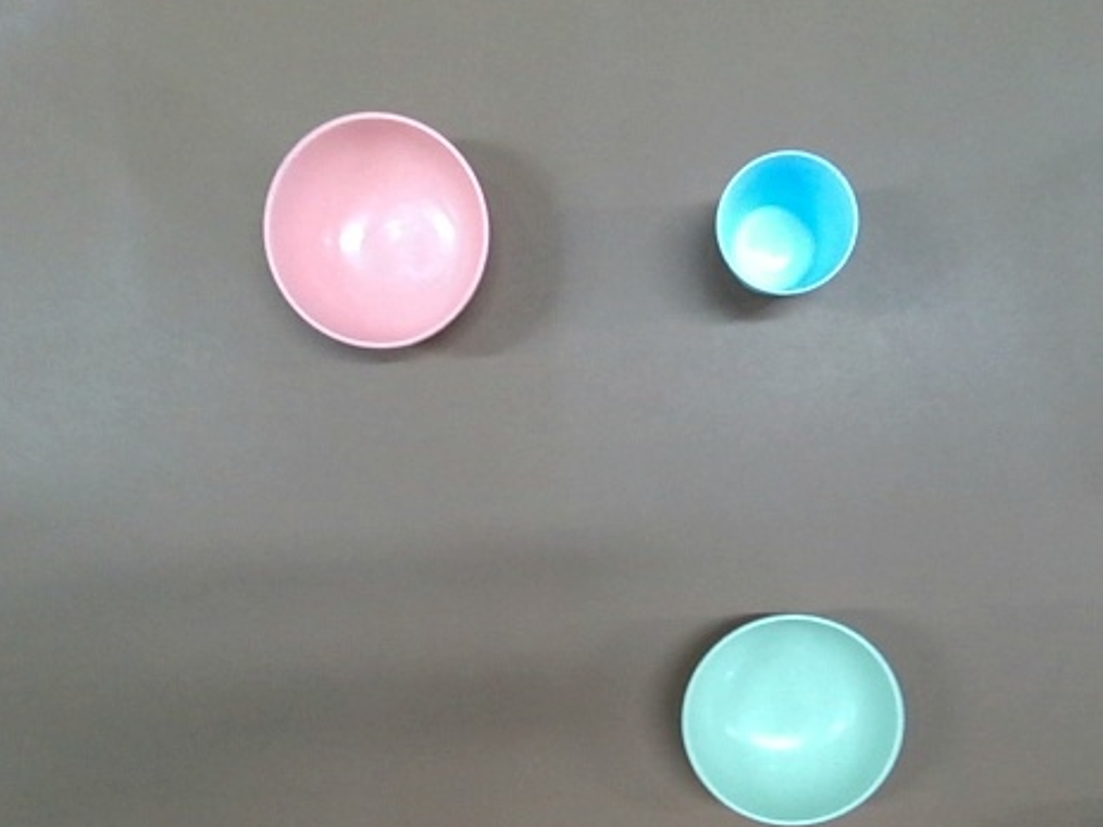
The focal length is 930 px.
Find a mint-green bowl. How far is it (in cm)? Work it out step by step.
Location: (794, 716)
Opposite edges: (682, 720), (904, 720)
Size in pixels = 904 - 682 = 222 px
Real size ≈ 14.0 cm
Distance = focal length * real size / size in pixels = 930 * 14.0 / 222 = 58.6 cm
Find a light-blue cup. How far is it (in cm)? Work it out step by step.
Location: (787, 215)
Opposite edges: (787, 151), (787, 294)
Size in pixels = 294 - 151 = 143 px
Real size ≈ 8.8 cm
Distance = focal length * real size / size in pixels = 930 * 8.8 / 143 = 57.2 cm
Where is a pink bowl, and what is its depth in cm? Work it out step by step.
Location: (375, 227)
Opposite edges: (376, 113), (376, 346)
Size in pixels = 346 - 113 = 233 px
Real size ≈ 13.5 cm
Distance = focal length * real size / size in pixels = 930 * 13.5 / 233 = 53.9 cm
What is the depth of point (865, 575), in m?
0.604
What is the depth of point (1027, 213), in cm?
56.9
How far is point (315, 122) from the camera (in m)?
0.584
